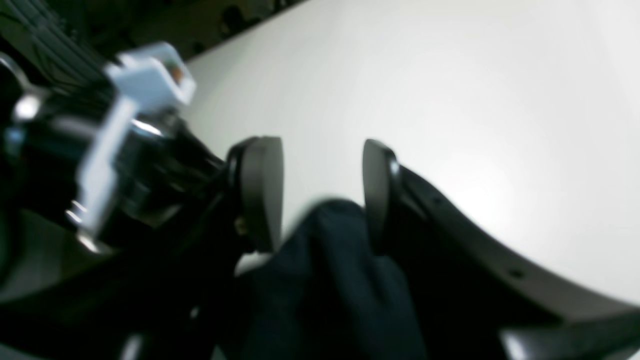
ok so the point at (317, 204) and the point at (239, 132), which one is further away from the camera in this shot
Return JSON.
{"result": "point at (239, 132)"}
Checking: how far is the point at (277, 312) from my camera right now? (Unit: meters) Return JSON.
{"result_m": 0.212}
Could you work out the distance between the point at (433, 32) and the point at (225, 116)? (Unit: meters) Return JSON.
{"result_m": 0.254}
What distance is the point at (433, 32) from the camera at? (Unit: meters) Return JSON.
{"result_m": 0.303}
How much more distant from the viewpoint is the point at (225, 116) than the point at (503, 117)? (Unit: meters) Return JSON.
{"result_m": 0.080}
